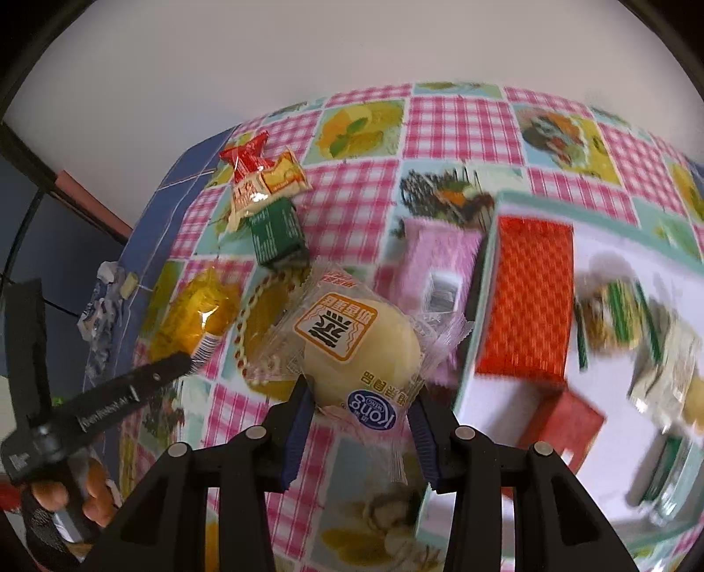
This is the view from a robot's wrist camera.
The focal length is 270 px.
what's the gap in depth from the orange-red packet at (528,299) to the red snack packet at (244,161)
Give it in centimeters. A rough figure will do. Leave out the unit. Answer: 11
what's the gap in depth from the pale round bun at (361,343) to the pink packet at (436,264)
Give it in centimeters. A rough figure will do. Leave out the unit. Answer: 5
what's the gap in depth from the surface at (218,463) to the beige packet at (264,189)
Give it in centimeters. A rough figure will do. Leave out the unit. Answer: 18
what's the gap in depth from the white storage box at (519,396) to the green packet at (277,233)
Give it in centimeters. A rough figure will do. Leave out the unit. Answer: 8
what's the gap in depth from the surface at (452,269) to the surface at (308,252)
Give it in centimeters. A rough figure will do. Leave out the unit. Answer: 8
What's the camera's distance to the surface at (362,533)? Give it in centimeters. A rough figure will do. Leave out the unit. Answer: 14
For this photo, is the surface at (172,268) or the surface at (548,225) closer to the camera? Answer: surface at (548,225)
